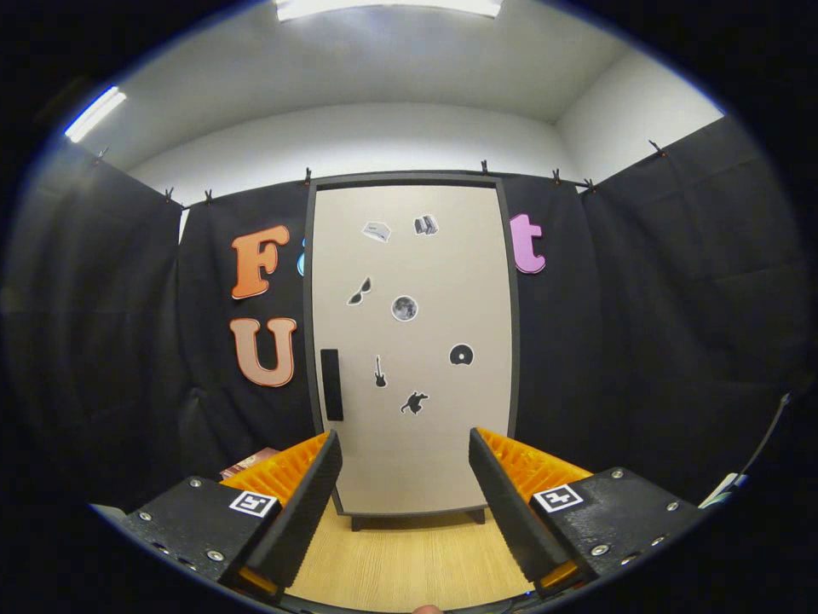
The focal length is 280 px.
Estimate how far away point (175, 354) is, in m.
0.837
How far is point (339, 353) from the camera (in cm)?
46.0
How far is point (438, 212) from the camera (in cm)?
46.9
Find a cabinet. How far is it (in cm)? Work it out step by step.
Position in the image: (411, 341)
Edge pixels: (314, 352), (519, 340)
Apparent span = √((519 − 314)² + (352 − 340)²) = 205 px
Actual span ≈ 35.8 cm
Distance from the camera = focal length × actual span / apparent span = 280 × 35.8 / 205 = 48.9 cm
